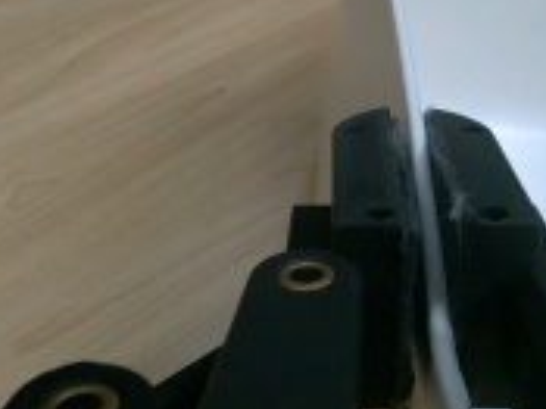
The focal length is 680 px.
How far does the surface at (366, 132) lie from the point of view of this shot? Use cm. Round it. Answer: Depth: 10 centimetres.
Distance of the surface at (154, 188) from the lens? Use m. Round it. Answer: The surface at (154, 188) sits about 0.28 metres away.
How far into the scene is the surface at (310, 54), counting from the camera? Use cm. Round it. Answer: I'd estimate 35 centimetres.
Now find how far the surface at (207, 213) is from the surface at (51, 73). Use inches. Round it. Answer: Roughly 4 inches.
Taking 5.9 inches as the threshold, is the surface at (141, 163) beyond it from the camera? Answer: yes
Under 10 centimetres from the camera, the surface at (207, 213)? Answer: no
